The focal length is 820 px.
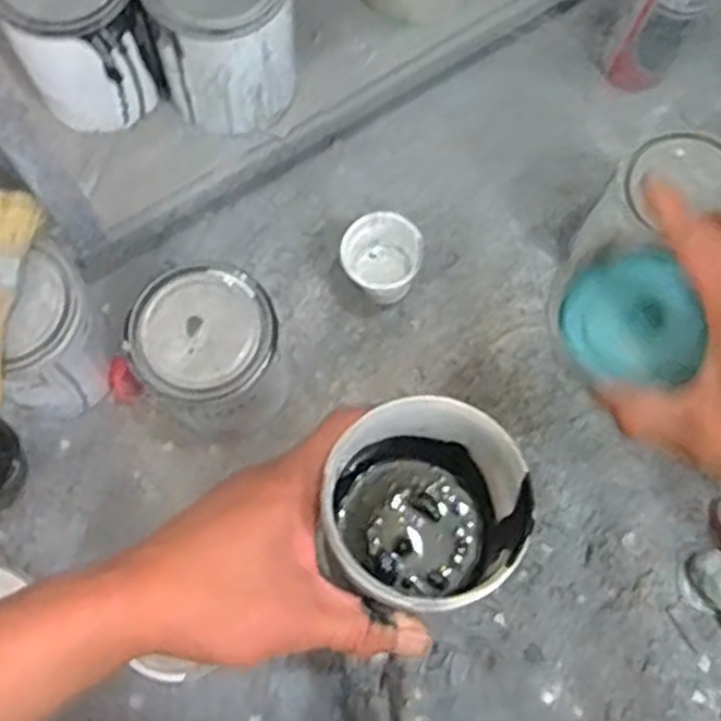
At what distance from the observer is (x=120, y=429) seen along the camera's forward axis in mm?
693

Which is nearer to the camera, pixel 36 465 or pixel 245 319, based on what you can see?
pixel 245 319

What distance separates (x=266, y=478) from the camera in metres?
0.375

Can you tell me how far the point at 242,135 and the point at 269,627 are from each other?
0.456 meters

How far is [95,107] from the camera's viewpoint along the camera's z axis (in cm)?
65.0

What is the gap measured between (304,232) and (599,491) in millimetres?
342

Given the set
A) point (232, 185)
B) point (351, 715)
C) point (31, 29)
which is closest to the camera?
point (31, 29)

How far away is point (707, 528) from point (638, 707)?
15.3 cm

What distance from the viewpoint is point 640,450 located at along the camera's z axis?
0.701 metres

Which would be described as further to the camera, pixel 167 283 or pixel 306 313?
pixel 306 313

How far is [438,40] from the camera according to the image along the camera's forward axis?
744 millimetres

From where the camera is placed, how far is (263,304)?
0.585 meters

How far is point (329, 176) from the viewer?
76.1cm

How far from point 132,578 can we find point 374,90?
52.2 centimetres

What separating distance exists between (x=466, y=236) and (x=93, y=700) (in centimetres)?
49.6

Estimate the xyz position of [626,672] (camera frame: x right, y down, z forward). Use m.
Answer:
(0.210, 0.246, 0.655)

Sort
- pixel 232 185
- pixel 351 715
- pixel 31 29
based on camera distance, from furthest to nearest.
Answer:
1. pixel 232 185
2. pixel 351 715
3. pixel 31 29

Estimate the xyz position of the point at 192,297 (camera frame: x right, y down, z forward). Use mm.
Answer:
(-119, -44, 580)

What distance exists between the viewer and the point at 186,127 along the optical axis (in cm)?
68.7

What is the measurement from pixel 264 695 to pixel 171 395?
254 mm

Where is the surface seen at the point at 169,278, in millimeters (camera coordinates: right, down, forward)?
(-138, -59, 591)

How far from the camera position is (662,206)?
0.402 metres
